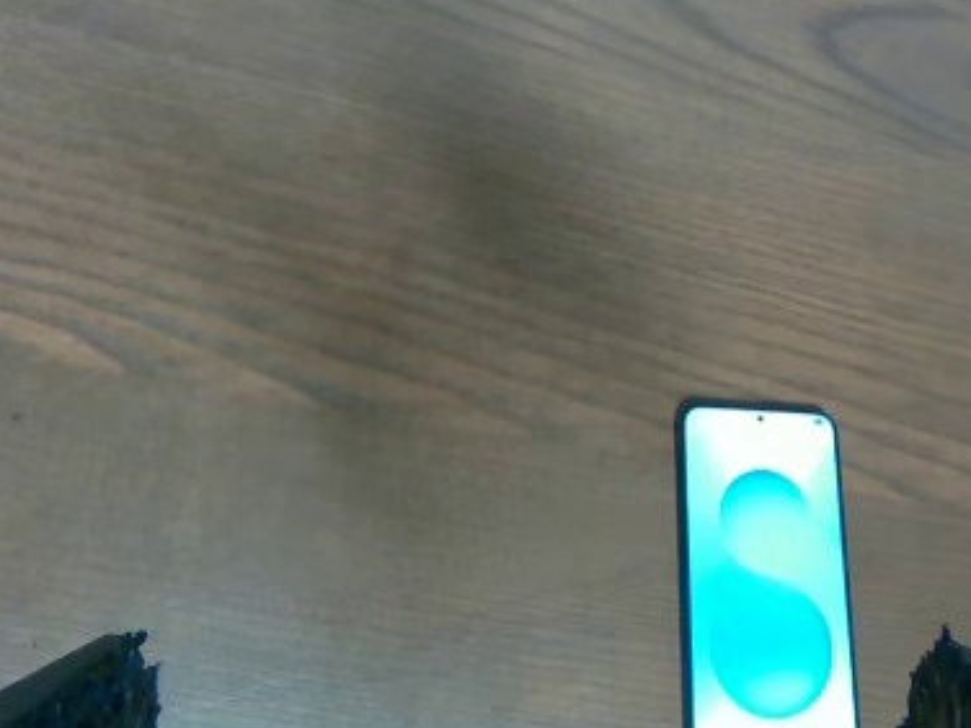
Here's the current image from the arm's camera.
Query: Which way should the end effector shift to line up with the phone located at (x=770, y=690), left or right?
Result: Right
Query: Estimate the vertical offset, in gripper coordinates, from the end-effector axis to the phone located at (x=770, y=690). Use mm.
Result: 189 mm down
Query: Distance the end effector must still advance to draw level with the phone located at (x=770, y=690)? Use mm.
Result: 183 mm
